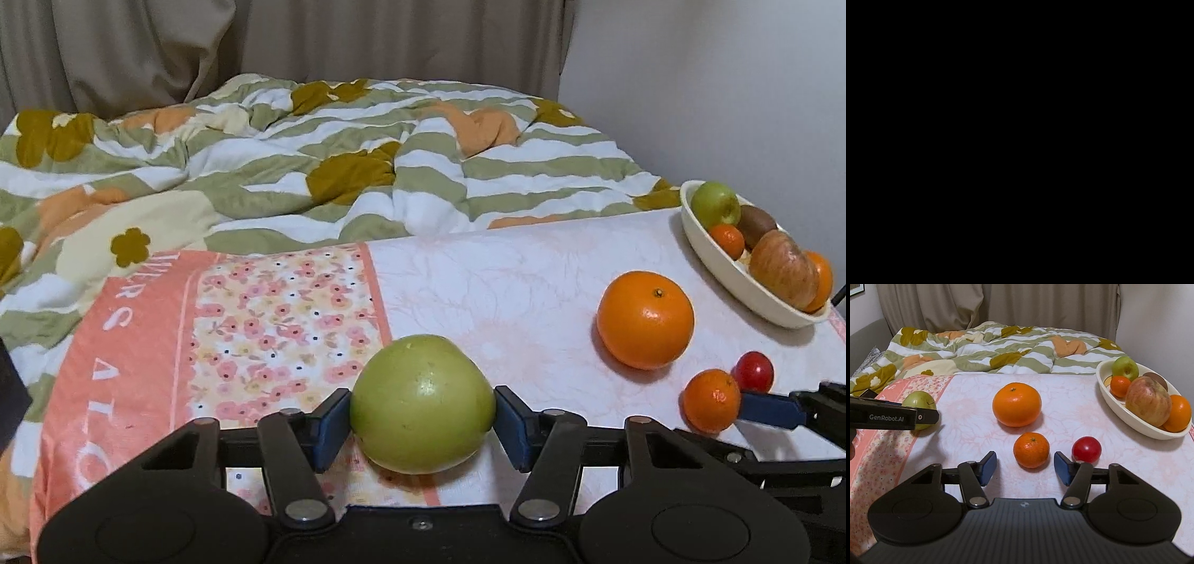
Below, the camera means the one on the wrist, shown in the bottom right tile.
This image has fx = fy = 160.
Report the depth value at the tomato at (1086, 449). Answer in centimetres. That's 14.9cm.
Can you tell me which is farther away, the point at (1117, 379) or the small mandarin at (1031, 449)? The point at (1117, 379) is deeper.
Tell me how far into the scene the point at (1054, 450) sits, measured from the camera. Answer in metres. Roughly 0.175m.
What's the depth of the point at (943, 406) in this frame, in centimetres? It's 22.9cm away.
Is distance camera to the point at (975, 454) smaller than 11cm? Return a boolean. False
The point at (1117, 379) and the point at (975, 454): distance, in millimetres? The distance is about 230mm.
